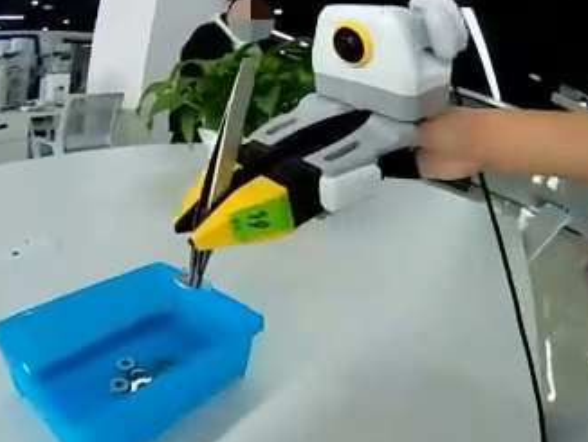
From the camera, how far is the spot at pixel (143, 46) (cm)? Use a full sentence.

The range from the camera to the spot at pixel (143, 46) is 277.9 centimeters.

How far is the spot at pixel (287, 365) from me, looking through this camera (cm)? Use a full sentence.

From where the picture was taken, the spot at pixel (287, 365) is about 30.4 centimeters away.

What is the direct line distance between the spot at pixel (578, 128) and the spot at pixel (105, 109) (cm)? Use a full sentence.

A string stretched from the spot at pixel (578, 128) to the spot at pixel (105, 109) would measure 262.3 centimeters.

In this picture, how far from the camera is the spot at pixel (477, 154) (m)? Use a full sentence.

Along the camera's viewing axis, the spot at pixel (477, 154) is 0.246 meters out.

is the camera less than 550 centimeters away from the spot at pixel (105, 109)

yep

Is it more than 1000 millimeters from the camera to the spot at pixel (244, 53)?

nope

